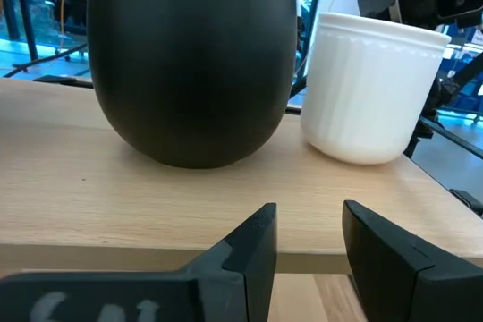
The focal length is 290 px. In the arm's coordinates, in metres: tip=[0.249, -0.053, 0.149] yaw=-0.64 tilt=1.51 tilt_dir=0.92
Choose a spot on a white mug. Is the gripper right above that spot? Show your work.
White mug: pixel (373, 85)
Going straight down, the gripper lands at: (296, 259)
Offset right in the picture ~ 0.031 m
Offset up in the picture ~ 0.069 m
Picture right, in the arm's axes = (cos(yaw), sin(yaw)) = (cos(-0.64), sin(-0.64)) = (0.802, -0.597)
Picture up, in the arm's axes = (-sin(yaw), cos(yaw)) = (0.597, 0.802)
Move = offset right * picture right + offset up * picture up = 0.031 * (0.802, -0.597) + 0.069 * (0.597, 0.802) = (0.066, 0.037) m
Goal = tip + move = (0.249, -0.053) + (0.066, 0.037) = (0.315, -0.016) m
Distance to move = sqrt(0.066**2 + 0.037**2) = 0.076 m
Lined up (within 0.02 m)? 0.076 >= 0.02, so no
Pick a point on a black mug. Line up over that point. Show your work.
Black mug: pixel (190, 72)
Going straight down, the gripper lands at: (296, 259)
Offset right in the picture ~ -0.058 m
Offset up in the picture ~ 0.036 m
Picture right, in the arm's axes = (cos(yaw), sin(yaw)) = (cos(-0.64), sin(-0.64)) = (0.802, -0.597)
Picture up, in the arm's axes = (-sin(yaw), cos(yaw)) = (0.597, 0.802)
Move = offset right * picture right + offset up * picture up = -0.058 * (0.802, -0.597) + 0.036 * (0.597, 0.802) = (-0.025, 0.063) m
Goal = tip + move = (0.249, -0.053) + (-0.025, 0.063) = (0.224, 0.010) m
Distance to move = sqrt((-0.025)**2 + 0.063**2) = 0.068 m
Lined up to begin with (within 0.02 m)? 0.068 >= 0.02, so no
